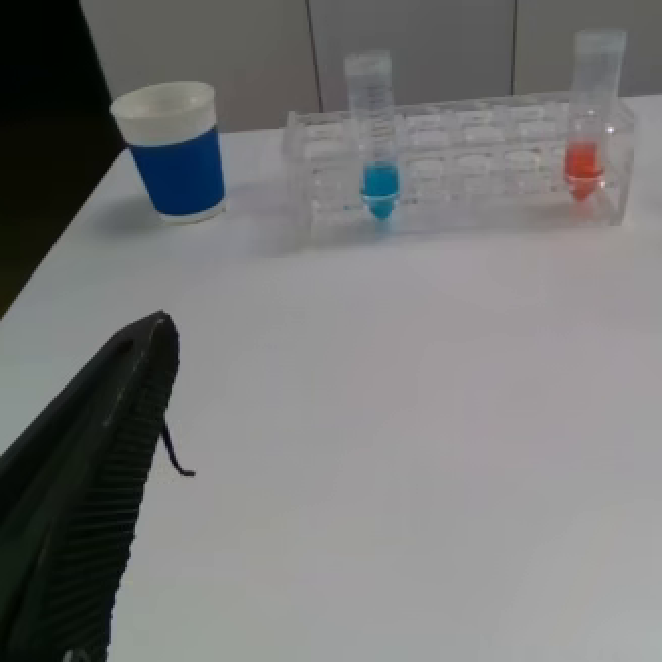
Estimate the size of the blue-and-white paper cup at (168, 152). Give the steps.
Real size: about 10.7 cm
Edges: (160, 83), (176, 221)
Apparent size = sqrt((176 - 160)^2 + (221 - 83)^2) = 139 px
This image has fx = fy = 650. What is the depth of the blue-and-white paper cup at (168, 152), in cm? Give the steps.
Depth = focal length * real size / apparent size = 650 * 10.7 / 139 = 50.0 cm
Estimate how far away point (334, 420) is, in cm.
34.3
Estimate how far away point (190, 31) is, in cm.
119.6
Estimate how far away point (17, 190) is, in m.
2.434
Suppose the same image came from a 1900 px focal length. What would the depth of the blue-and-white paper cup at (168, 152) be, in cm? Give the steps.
Depth = focal length * real size / apparent size = 1900 * 10.7 / 139 = 146.3 cm
